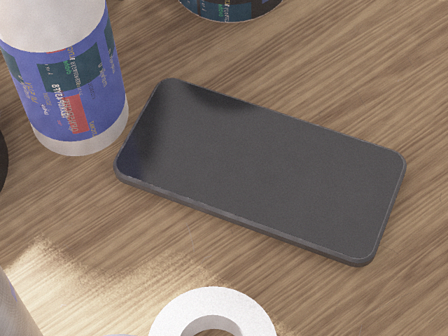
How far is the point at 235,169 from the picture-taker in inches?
17.63

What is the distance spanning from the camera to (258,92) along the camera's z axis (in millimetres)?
483

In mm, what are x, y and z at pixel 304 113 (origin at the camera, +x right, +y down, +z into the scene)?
(45, -31, 475)

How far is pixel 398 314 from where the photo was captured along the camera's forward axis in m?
0.414

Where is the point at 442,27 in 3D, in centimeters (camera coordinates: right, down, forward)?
(12.8, -8.3, 50.3)

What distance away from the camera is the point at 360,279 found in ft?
1.390

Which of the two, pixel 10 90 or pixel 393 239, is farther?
pixel 10 90

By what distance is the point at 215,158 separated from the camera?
0.452 metres

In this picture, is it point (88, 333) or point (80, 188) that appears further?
point (80, 188)

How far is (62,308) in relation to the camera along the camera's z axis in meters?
0.420

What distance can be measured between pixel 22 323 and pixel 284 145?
7.07 inches

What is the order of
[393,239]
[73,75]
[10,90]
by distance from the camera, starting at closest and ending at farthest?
[73,75] < [393,239] < [10,90]

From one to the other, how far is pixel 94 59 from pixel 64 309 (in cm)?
12.3

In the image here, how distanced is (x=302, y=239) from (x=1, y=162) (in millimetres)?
162

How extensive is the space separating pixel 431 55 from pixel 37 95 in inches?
8.90

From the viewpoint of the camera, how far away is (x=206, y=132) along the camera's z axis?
460 millimetres

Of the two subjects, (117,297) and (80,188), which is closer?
(117,297)

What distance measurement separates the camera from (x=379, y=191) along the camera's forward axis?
1.441ft

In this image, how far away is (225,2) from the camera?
48.8cm

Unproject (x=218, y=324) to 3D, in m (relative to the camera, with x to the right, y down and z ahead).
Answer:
(-0.002, 0.075, 0.407)

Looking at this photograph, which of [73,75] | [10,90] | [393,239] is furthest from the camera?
[10,90]

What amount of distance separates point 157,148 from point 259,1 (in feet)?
0.356

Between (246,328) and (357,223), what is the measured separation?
0.269ft
